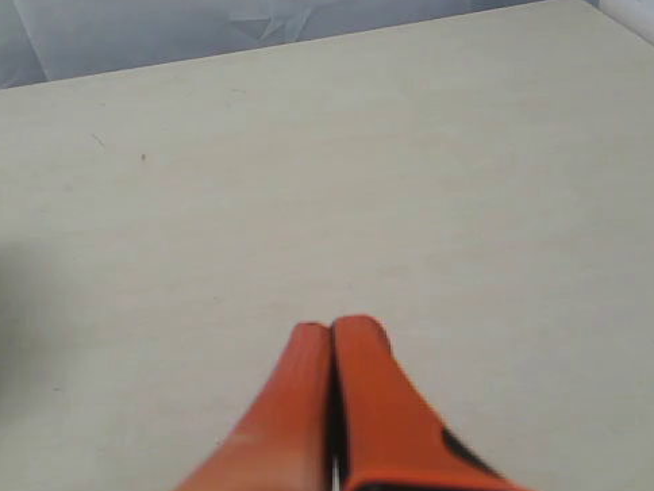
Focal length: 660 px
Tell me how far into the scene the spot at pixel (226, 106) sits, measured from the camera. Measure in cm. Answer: The depth of the spot at pixel (226, 106) is 56 centimeters.
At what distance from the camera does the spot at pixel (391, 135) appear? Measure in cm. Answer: Measured from the camera, the spot at pixel (391, 135) is 50 centimeters away.
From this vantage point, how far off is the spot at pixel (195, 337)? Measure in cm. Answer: Along the camera's viewing axis, the spot at pixel (195, 337) is 36 centimeters out.
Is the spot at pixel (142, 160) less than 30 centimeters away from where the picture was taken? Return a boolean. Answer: False
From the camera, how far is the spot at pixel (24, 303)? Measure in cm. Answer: From the lens, the spot at pixel (24, 303) is about 39 centimeters away.
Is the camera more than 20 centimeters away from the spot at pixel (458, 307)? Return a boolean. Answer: True
